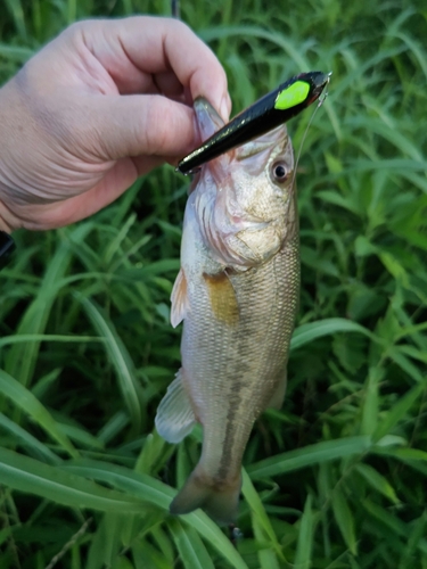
The depth of the fish is 16.8 inches.
From the fishing lure @ (259,118) to the fish @ (233,310) it is 5.4 inches.
From the lens, the fishing lure is about 13.2 inches away.
Seen from the camera, point (272,362) lies at a depth of 17.3 inches.
In camera coordinates, point (262,247) has a depth of 16.8 inches.
